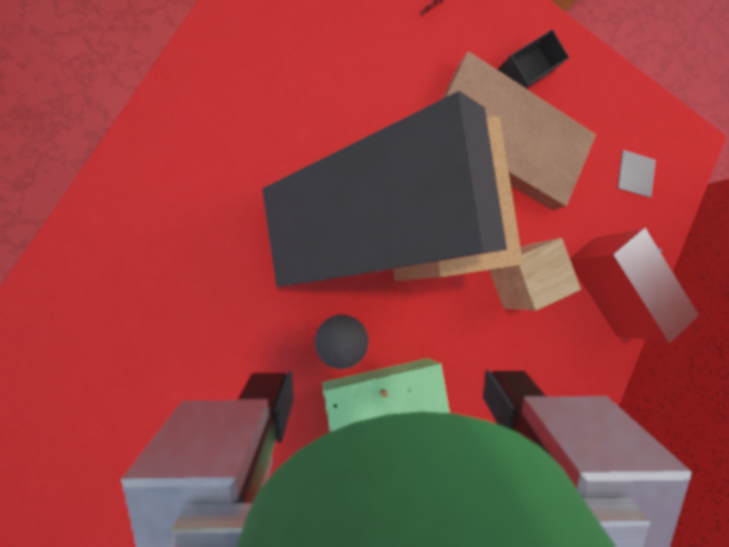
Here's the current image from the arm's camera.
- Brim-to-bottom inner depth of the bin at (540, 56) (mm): 28
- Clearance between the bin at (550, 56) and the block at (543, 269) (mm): 191
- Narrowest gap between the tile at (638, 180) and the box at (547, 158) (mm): 65
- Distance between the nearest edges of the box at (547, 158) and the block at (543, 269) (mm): 58
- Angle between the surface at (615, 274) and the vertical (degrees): 1
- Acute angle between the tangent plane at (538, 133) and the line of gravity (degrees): 90
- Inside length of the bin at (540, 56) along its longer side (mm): 69
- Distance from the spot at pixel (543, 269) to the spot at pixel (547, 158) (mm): 148
